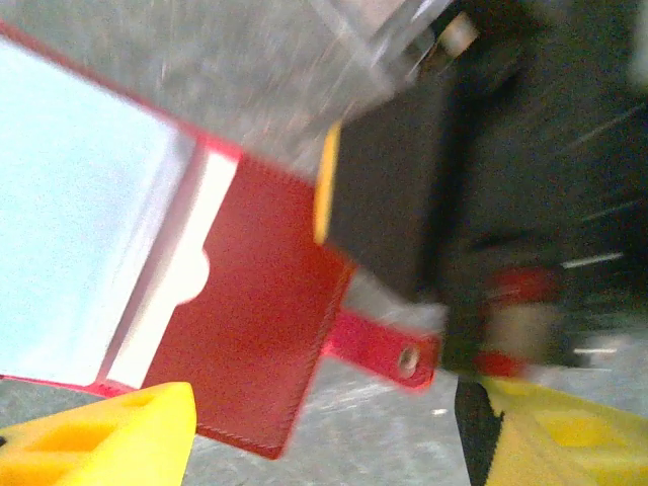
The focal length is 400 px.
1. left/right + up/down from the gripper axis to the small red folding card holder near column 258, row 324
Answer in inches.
You'd move 1.0 in to the left and 1.0 in down.
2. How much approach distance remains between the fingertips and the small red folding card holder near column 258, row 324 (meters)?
It's 0.060 m.
